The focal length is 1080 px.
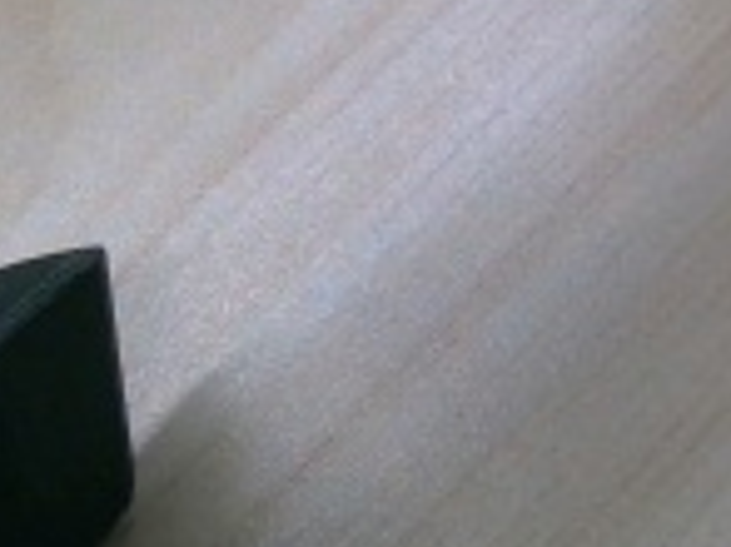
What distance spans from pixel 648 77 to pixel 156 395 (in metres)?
0.059

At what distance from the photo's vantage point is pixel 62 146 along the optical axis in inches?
4.66

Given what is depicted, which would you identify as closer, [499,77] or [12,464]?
[12,464]

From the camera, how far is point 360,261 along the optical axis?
0.354 ft

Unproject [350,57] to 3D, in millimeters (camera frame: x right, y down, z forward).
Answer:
(-1, -23, 118)

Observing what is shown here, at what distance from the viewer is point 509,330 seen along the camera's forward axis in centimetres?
10.3

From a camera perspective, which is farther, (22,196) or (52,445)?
(22,196)

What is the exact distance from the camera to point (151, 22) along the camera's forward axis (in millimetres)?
123

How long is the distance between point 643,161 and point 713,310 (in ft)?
0.057

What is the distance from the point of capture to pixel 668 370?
9.8 cm

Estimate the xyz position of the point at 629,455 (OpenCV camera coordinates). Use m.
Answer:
(0.024, 0.016, 0.096)

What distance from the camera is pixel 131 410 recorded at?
0.344 feet

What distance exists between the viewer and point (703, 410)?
0.096 meters

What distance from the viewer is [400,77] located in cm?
11.6

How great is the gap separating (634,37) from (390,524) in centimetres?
5.7

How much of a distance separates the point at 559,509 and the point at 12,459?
0.045 m

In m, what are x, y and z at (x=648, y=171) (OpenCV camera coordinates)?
(0.029, -0.010, 0.107)

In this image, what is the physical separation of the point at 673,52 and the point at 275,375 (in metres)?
0.053

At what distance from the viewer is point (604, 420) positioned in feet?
0.320

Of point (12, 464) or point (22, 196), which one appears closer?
point (12, 464)

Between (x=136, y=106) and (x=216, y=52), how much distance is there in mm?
10
